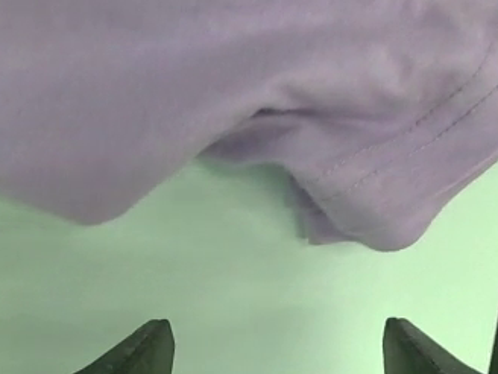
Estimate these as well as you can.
**Question:** Looking at the image, is the lavender cloth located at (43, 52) situated on the gripper's left or right?
**Answer:** Left, as far as I can tell.

